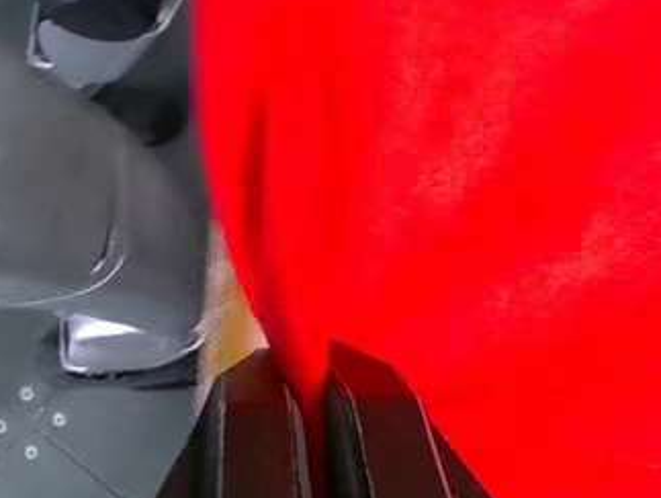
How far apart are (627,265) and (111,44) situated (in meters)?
0.620

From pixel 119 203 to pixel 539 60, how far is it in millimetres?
281

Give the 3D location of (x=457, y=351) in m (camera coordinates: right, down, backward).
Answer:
(0.017, 0.014, -0.113)

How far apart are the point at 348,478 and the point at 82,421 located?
77.6cm

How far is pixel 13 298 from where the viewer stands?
0.337m

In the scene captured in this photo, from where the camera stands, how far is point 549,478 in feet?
0.348

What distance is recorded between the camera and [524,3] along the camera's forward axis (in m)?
0.126

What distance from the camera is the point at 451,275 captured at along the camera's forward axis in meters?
0.113

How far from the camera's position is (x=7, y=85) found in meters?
0.278

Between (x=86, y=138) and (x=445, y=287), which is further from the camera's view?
(x=86, y=138)

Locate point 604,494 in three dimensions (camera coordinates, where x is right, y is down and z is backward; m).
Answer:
(0.036, 0.032, -0.107)

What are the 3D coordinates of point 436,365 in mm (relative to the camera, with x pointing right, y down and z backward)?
(14, 16, -112)

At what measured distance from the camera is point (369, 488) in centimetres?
6.8

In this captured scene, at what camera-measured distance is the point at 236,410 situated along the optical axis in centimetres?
7.5

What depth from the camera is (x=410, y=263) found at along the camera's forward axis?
0.110m

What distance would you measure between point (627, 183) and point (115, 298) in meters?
0.330

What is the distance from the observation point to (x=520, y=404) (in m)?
0.111

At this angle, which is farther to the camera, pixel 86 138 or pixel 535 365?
pixel 86 138

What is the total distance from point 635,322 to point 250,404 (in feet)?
0.206
